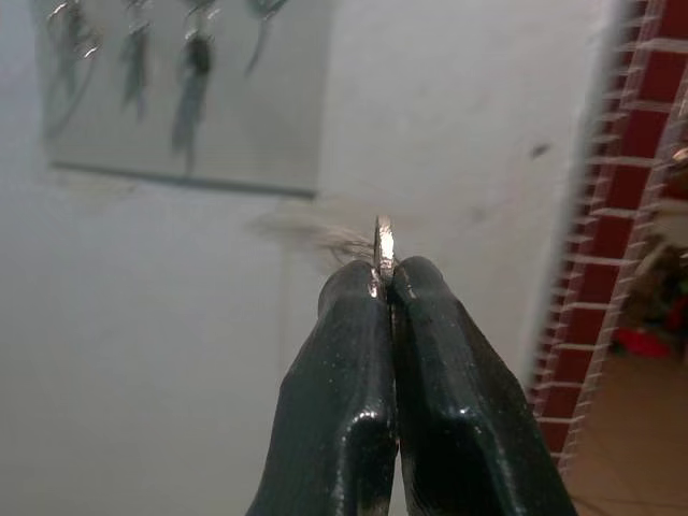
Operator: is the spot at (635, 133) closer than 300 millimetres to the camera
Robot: No.
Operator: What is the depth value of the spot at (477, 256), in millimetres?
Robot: I'd say 502 millimetres.
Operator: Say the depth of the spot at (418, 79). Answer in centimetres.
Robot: Somewhere near 44.8 centimetres.
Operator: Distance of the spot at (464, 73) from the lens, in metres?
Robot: 0.445 metres from the camera.
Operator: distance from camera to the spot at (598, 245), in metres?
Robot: Estimated at 0.463 metres.
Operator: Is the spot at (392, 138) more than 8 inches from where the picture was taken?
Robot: Yes.
